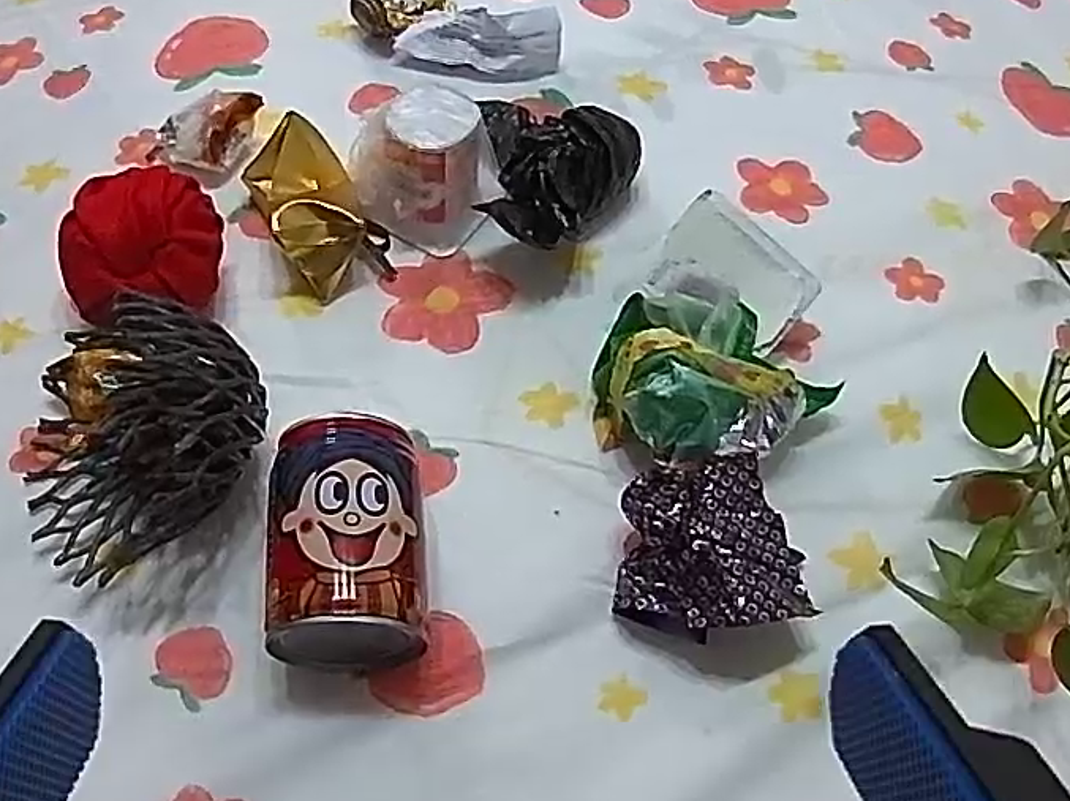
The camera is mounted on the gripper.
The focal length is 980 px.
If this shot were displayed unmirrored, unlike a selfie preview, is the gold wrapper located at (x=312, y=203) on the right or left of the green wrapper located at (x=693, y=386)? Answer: left
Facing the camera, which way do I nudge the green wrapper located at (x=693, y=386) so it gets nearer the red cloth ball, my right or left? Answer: right
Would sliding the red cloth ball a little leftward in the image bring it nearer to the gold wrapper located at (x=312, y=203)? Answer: no
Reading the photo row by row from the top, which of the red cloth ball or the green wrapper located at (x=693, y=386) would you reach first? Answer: the red cloth ball
